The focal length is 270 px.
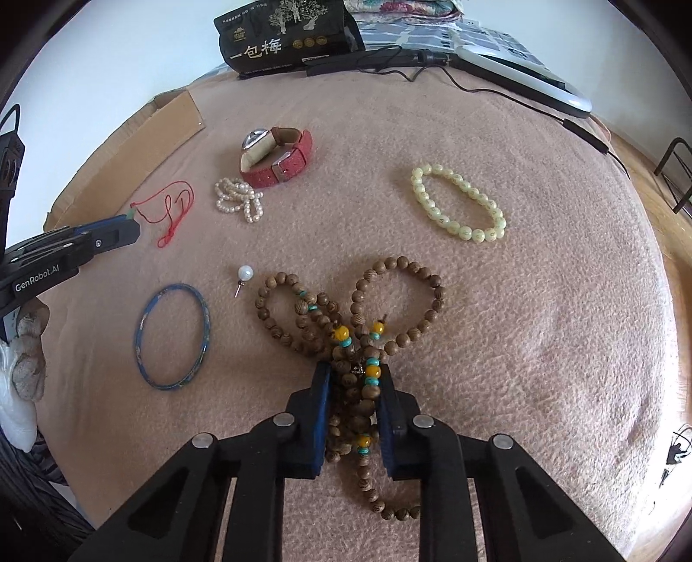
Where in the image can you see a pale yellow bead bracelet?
(458,202)

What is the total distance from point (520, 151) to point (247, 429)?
0.932 feet

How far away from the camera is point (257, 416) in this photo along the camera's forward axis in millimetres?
118

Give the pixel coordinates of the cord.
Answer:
[172,207]

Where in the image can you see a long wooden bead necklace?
(358,328)

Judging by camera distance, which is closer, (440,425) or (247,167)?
(440,425)

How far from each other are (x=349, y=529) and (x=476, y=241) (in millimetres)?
165

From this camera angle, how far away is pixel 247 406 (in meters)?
0.121

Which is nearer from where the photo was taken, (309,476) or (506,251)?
(309,476)

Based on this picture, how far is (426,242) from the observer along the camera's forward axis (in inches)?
5.60

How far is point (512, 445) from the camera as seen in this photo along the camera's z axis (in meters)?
0.062

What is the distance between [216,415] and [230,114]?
1.115 feet

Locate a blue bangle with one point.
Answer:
[172, 335]

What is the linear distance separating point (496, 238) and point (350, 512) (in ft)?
0.545

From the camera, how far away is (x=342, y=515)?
0.094 meters

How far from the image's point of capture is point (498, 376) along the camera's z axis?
11.0cm

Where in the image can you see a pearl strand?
(238, 200)

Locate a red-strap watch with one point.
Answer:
(277,159)

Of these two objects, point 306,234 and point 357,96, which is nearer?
point 306,234

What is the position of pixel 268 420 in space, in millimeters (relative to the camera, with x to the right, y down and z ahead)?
(-26, 39, 77)

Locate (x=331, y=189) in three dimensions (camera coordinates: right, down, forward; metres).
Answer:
(-0.011, -0.074, 0.167)

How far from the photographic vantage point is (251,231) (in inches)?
6.39

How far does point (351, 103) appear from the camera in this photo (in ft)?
0.728
